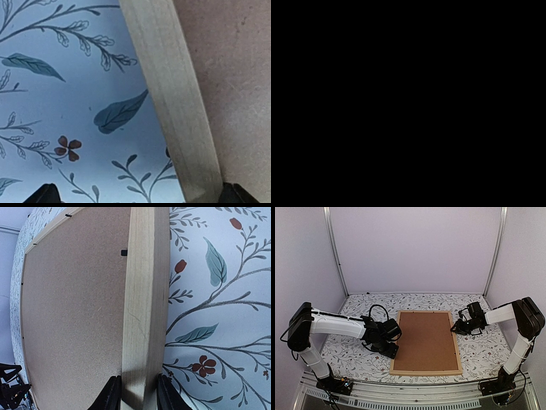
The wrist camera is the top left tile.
the board near (269, 50) left/right from fingers = Right by 5.6 cm
the board near (269, 50) forward offset from the jaw tips along the tool axis = 2.7 cm
